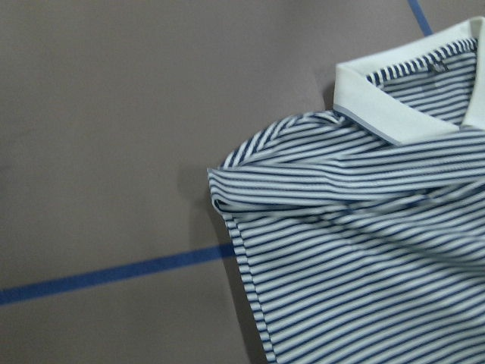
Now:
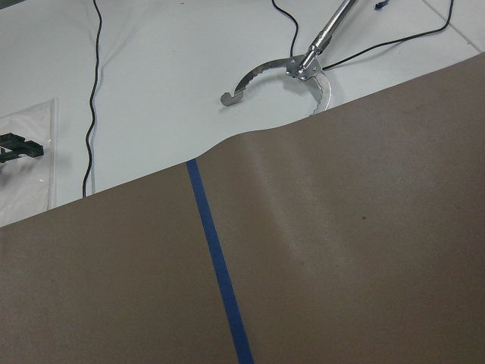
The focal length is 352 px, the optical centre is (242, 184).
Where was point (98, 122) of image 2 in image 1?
out of view
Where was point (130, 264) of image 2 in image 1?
out of view
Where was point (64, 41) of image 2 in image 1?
out of view
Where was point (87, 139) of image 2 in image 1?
out of view
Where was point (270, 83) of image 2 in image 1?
out of view
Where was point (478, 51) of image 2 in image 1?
out of view
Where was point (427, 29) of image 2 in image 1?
out of view
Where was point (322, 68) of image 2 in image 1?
out of view
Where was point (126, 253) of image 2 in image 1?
out of view
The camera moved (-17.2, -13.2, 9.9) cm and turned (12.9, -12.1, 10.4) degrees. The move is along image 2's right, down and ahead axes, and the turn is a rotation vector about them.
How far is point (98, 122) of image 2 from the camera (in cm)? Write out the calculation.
Same point in image 1: out of view, so can't triangulate
Depth by eye ≈ 54.9 cm
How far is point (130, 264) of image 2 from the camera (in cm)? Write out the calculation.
Same point in image 1: out of view, so can't triangulate
Depth by eye ≈ 29.9 cm
